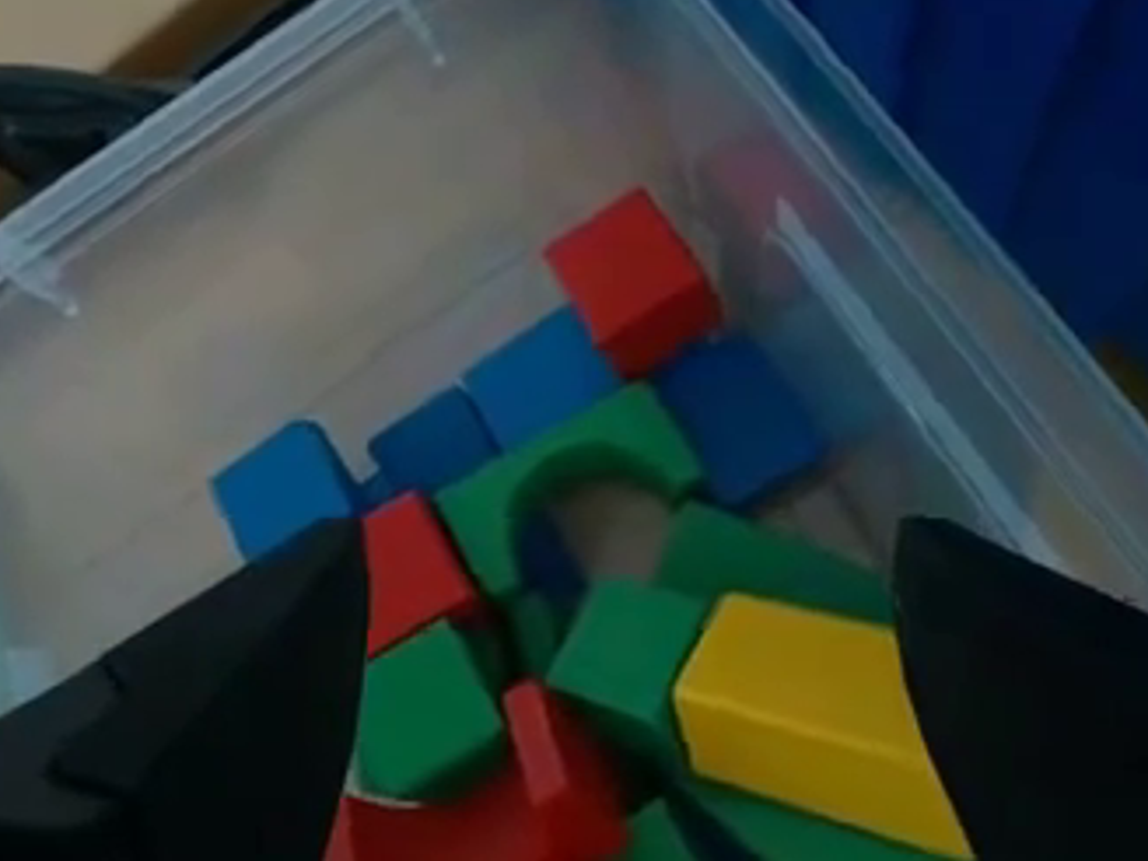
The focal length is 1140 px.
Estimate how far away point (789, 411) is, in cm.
28.1
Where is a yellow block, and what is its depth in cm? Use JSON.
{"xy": [820, 726], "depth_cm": 22.0}
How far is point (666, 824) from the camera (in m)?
0.243
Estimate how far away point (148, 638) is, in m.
0.076
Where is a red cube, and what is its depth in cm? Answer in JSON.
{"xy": [635, 278], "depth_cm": 27.1}
